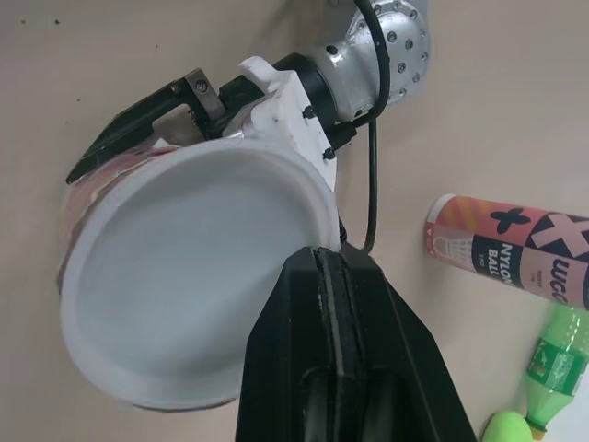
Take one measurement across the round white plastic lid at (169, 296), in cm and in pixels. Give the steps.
Real size ≈ 6.8 cm
Edge pixels: (105, 391), (272, 144)
Size in pixels = √((272 - 105)² + (391 - 144)²) = 298 px
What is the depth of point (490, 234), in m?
0.286
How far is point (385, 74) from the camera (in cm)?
18.7
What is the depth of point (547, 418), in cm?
50.5
